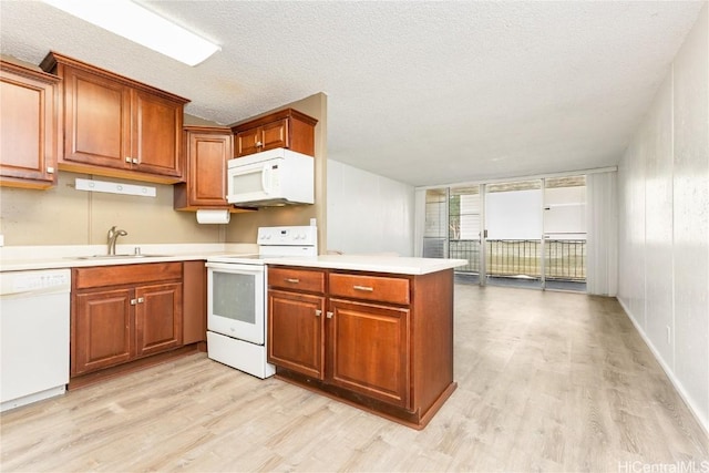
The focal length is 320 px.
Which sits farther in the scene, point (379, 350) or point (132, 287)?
point (132, 287)

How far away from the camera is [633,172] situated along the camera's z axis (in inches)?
158

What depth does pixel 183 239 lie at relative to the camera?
3.33 metres

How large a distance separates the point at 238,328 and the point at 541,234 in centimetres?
624

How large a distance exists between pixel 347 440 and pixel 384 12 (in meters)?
2.35

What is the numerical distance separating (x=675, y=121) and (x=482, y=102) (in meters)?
1.41

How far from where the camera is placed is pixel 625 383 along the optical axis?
2.26 meters

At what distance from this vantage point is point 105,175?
8.95 feet

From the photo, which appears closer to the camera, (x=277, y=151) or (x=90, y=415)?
(x=90, y=415)

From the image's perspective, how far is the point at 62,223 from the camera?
2.54 metres

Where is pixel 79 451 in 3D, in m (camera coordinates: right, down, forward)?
(-1.33, 1.04, 1.55)

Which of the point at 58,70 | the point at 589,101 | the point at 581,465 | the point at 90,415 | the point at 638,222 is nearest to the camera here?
the point at 581,465

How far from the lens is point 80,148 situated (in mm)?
2352

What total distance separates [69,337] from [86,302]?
0.75ft

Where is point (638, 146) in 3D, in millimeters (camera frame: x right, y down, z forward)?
(3271, -1033, 3695)

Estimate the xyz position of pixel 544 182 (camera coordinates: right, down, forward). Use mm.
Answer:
(3823, -1092, 6461)

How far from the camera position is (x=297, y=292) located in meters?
2.22

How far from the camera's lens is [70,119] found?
2305mm

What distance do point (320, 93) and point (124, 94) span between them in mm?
1573

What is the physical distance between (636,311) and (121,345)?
5184 mm

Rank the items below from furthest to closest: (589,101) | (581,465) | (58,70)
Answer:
(589,101) → (58,70) → (581,465)

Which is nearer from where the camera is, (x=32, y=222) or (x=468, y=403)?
(x=468, y=403)

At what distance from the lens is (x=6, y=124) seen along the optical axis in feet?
6.75
